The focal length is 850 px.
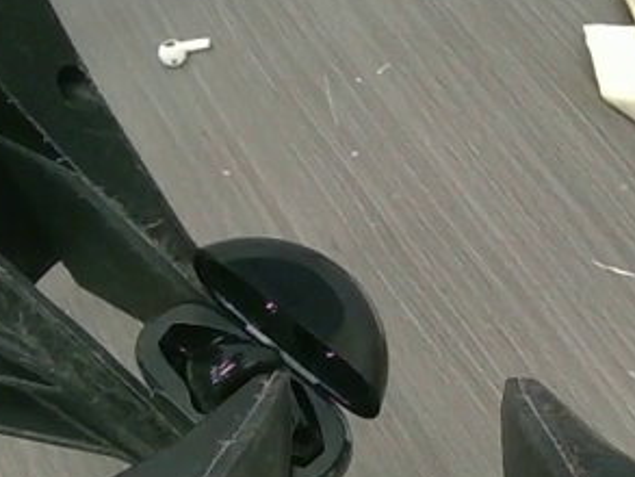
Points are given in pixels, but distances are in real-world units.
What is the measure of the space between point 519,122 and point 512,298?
4.67 inches

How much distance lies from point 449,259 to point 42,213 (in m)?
0.28

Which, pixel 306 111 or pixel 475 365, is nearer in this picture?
pixel 475 365

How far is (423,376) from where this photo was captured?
0.42 metres

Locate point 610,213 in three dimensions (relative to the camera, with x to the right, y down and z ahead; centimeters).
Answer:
(16.4, -1.4, 46.6)

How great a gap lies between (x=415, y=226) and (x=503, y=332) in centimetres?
7.8

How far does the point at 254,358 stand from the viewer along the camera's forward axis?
16.5 cm

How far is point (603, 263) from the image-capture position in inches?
17.70

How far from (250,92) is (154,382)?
0.37 meters

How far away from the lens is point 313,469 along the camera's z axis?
6.32 inches

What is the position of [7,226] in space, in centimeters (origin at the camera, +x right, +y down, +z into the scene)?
(-7.3, -0.2, 21.0)

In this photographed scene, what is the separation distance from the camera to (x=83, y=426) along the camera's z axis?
0.621 feet

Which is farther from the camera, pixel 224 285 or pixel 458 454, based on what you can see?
pixel 458 454

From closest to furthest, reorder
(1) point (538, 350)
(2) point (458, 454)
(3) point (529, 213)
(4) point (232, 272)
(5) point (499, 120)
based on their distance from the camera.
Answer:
(4) point (232, 272), (2) point (458, 454), (1) point (538, 350), (3) point (529, 213), (5) point (499, 120)

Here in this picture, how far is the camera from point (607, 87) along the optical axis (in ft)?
1.64

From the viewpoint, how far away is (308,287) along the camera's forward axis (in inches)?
6.28

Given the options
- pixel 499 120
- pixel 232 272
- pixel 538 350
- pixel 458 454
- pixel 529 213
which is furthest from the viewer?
pixel 499 120

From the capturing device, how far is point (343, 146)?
495mm

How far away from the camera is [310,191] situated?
479 mm

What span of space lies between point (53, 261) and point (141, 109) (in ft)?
0.98

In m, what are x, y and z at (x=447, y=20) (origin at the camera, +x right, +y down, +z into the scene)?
(0.084, -0.138, 0.545)

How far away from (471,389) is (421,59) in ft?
0.71
